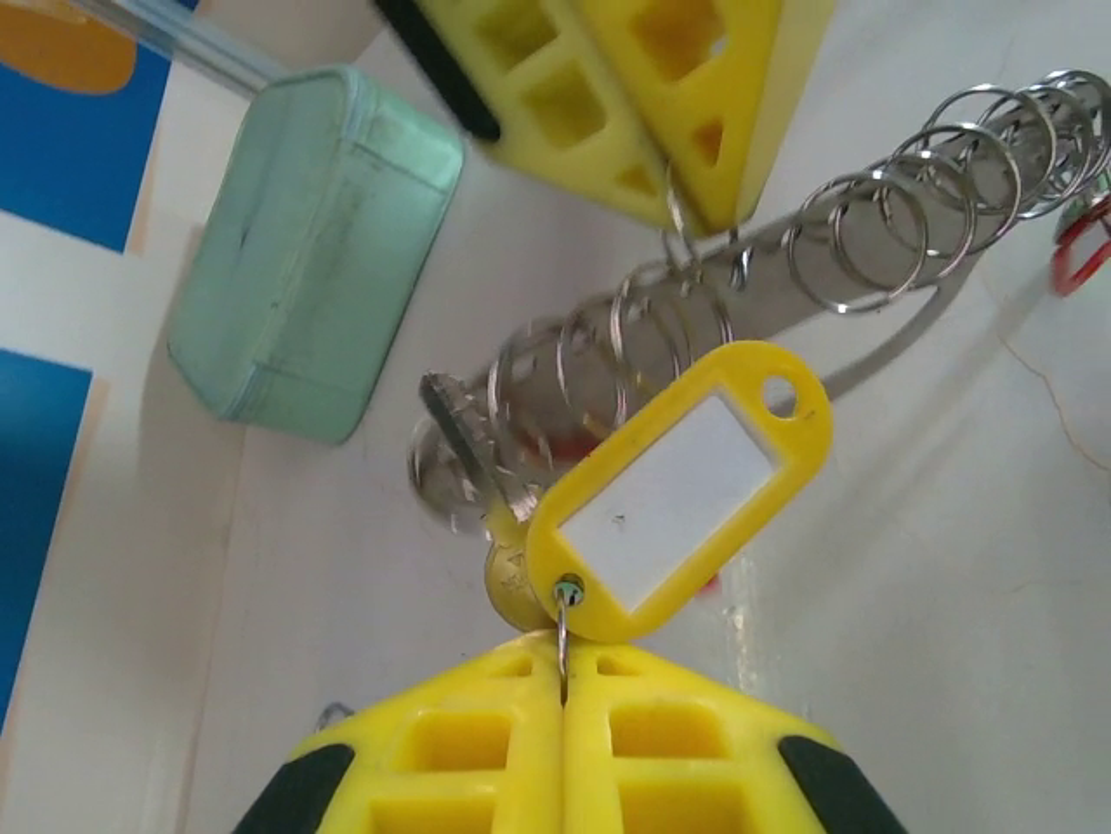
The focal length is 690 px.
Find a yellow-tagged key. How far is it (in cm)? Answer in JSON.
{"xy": [646, 520], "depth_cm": 8.6}
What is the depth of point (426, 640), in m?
0.38
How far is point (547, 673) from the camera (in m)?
0.08
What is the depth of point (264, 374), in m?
0.44
